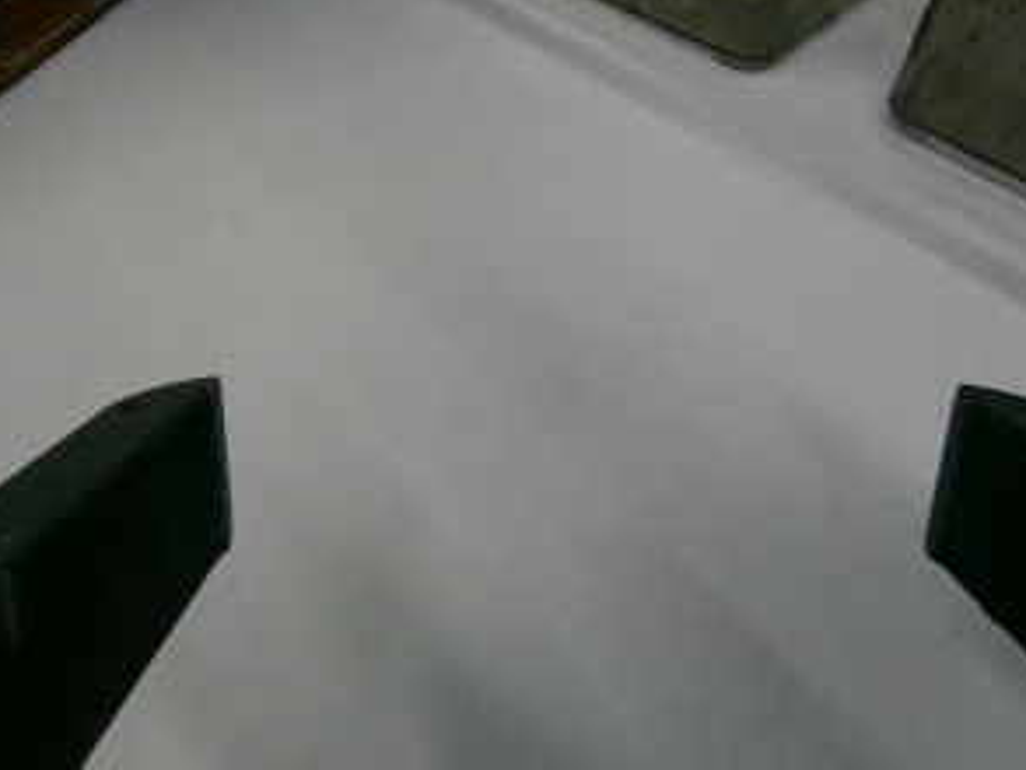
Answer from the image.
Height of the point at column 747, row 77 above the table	0 mm
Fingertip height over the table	29 mm
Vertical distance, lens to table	123 mm
